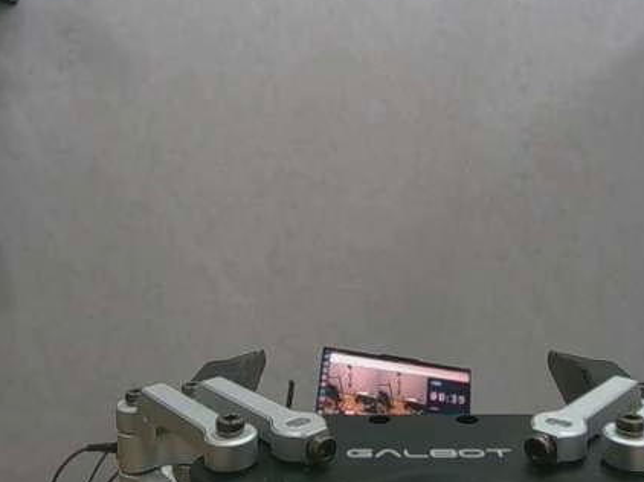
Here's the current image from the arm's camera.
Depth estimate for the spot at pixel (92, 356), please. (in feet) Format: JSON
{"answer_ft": 4.6}
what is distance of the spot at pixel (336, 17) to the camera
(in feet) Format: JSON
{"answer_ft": 5.1}
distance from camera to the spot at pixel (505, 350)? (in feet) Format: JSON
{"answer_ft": 5.0}
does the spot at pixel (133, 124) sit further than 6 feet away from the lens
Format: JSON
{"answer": false}
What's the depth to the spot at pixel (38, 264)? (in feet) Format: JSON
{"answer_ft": 4.6}
